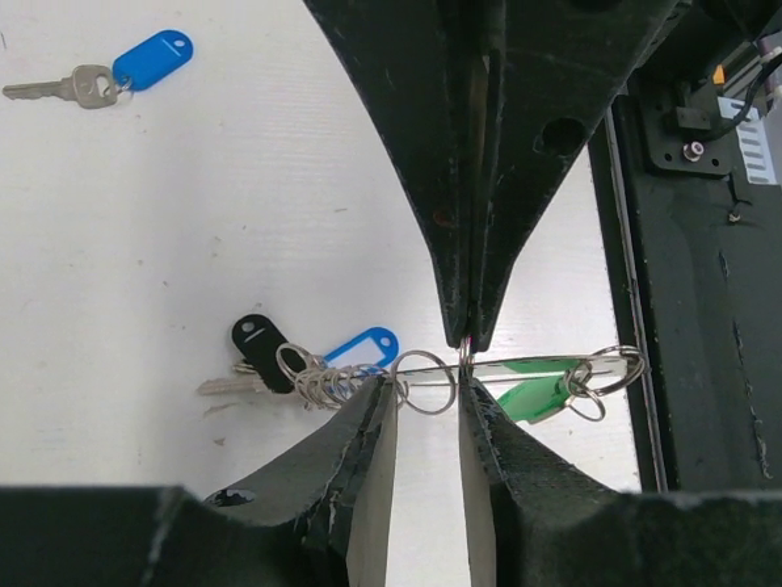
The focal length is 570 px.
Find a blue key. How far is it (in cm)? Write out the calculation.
Position in the image: (160, 55)
Opposite edges: (117, 83), (187, 37)
Apparent size = √((187 - 117)² + (83 - 37)²) = 84 px
Physical size ≈ 4.9 cm
Distance from the camera = focal length · physical size / apparent size = 570 · 4.9 / 84 = 33.2 cm
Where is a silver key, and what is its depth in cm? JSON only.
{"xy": [87, 88], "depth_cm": 30.7}
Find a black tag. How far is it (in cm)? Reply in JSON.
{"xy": [256, 335], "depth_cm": 29.4}
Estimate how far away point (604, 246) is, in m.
0.375
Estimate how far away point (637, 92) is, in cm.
40.9
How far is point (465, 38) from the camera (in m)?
0.088
